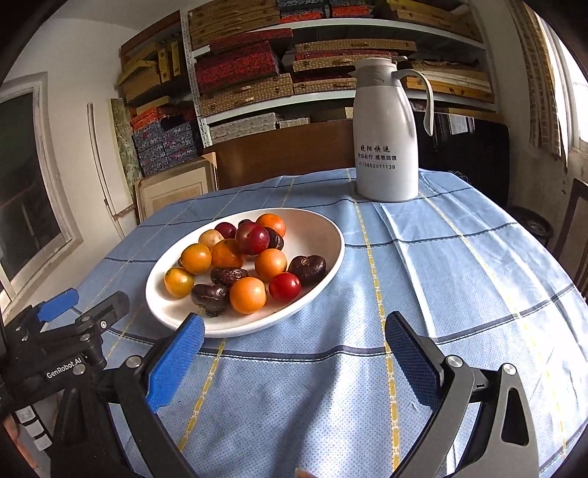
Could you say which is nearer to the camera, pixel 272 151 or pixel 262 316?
pixel 262 316

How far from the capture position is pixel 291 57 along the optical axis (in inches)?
41.39

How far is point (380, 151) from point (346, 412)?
409 millimetres

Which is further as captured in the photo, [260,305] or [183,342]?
[260,305]

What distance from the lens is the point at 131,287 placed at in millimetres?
311

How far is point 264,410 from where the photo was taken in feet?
0.456

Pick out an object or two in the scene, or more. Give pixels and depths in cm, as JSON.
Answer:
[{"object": "thermos", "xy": [386, 135], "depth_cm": 35.9}]

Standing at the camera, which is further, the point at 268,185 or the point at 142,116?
the point at 142,116

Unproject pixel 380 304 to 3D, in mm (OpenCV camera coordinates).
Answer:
(86, 54, 214)

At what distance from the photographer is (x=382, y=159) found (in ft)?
1.257

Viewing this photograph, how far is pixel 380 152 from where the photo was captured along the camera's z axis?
0.378 meters

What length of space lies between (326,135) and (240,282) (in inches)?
44.21

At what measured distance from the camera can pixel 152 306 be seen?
0.677ft

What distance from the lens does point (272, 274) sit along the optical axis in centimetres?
24.3

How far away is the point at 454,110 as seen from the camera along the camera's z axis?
87.4 centimetres

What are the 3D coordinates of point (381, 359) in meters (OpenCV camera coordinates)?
(0.071, 0.089, 0.163)

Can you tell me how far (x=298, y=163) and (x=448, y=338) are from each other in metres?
1.171

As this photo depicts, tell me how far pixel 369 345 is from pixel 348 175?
1.738 ft
